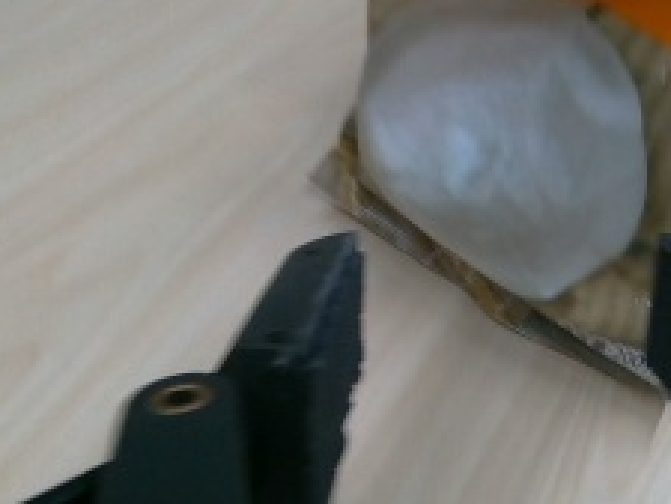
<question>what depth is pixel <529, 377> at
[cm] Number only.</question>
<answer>20.2</answer>
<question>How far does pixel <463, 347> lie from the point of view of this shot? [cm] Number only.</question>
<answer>20.9</answer>
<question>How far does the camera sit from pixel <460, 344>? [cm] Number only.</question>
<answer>21.0</answer>
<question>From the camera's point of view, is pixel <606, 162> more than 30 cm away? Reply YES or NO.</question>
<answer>NO</answer>
